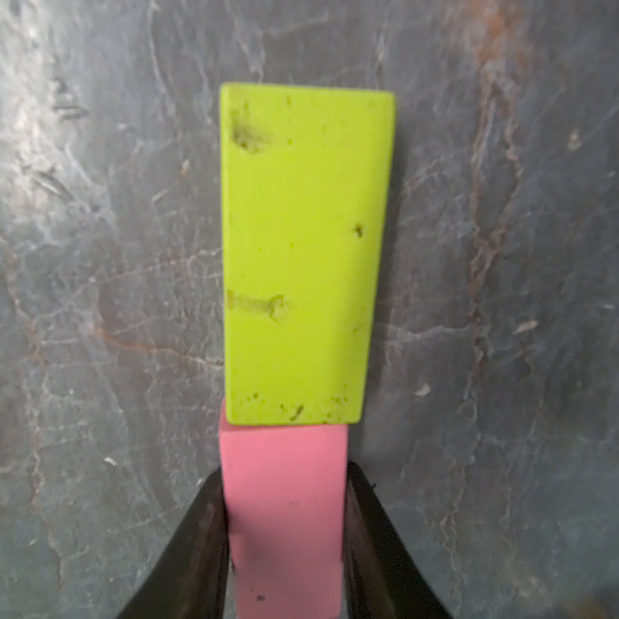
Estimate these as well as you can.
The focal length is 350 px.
Robot, how far are your fingertips from the green block at (303, 253)?
6.7 cm.

What distance is the pink block at (283, 535) from the robot's fingertips?
1.1 cm.

